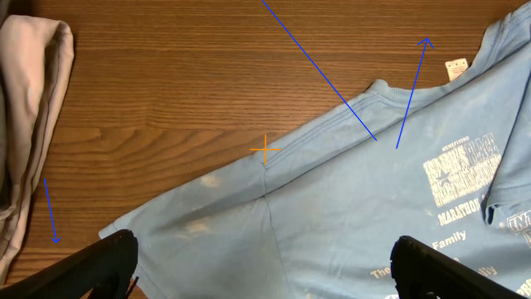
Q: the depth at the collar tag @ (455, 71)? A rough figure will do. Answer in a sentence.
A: In this image, the depth of the collar tag @ (455, 71) is roughly 31 centimetres.
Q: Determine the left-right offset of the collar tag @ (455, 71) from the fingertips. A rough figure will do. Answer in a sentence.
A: Laterally, the collar tag @ (455, 71) lies away from the gripper tips by 22 centimetres right.
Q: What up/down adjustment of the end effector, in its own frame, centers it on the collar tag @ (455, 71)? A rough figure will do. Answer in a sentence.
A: To bring the jaws onto the collar tag @ (455, 71) vertically in the wrist view, the gripper should travel 2 centimetres up.
